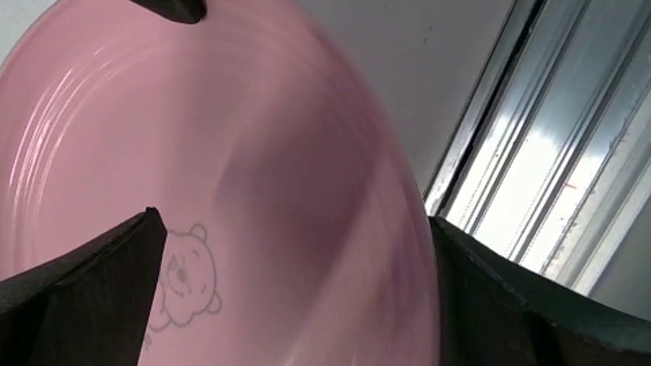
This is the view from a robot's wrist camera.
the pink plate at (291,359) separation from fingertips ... 43 mm
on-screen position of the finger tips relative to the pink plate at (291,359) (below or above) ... above
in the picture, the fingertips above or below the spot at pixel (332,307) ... above
